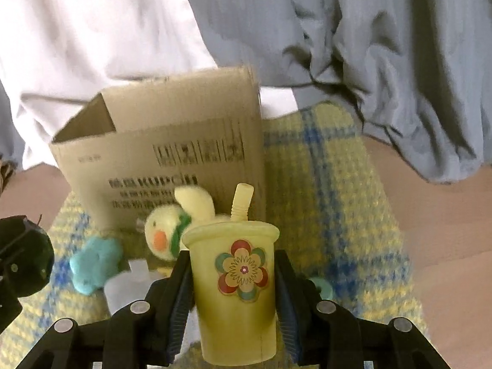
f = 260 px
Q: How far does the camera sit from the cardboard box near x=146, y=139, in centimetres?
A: around 22.4cm
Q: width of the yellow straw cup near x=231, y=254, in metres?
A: around 0.032m
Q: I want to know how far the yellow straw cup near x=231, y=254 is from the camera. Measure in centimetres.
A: around 9.7cm
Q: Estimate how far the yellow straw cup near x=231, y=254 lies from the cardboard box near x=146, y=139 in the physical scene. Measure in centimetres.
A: around 16.4cm
